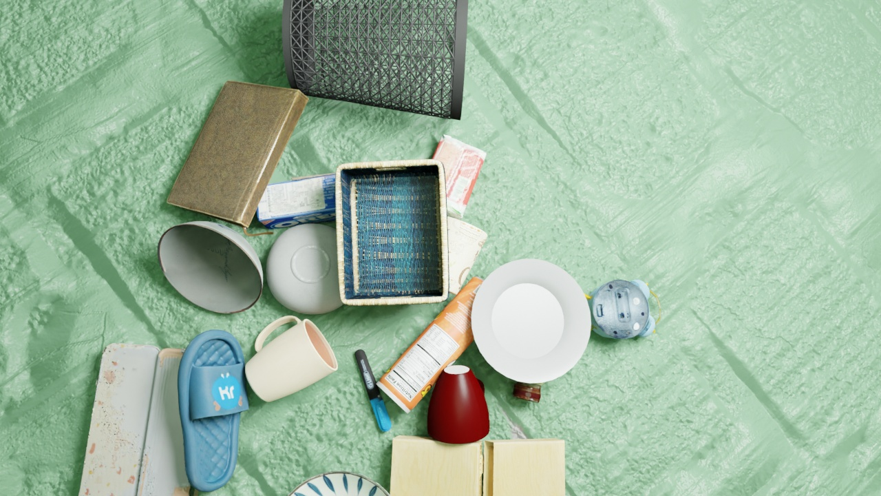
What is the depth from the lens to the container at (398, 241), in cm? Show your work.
Edge pixels: (392, 160), (392, 304)
Real span across the view ~ 19.4 cm
Span in the image = 304 - 160 = 144 px
Focal length ~ 630 px
Depth = focal length * real span / span in the image = 630 * 19.4 / 144 = 84.9 cm
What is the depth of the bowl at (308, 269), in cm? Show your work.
Edge pixels: (303, 224), (303, 313)
Real span across the view ~ 12.8 cm
Span in the image = 313 - 224 = 89 px
Depth = focal length * real span / span in the image = 630 * 12.8 / 89 = 90.6 cm
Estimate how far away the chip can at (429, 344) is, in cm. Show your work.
Edge pixels: (482, 280), (382, 391)
Real span across the view ~ 21.4 cm
Span in the image = sqrt((482 - 382)**2 + (391 - 280)**2) = 149 px
Depth = focal length * real span / span in the image = 630 * 21.4 / 149 = 90.5 cm
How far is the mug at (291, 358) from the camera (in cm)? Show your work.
Edge pixels: (247, 381), (325, 337)
Real span across the view ~ 12.4 cm
Span in the image = sqrt((325 - 247)**2 + (381 - 337)**2) = 90 px
Depth = focal length * real span / span in the image = 630 * 12.4 / 90 = 86.8 cm
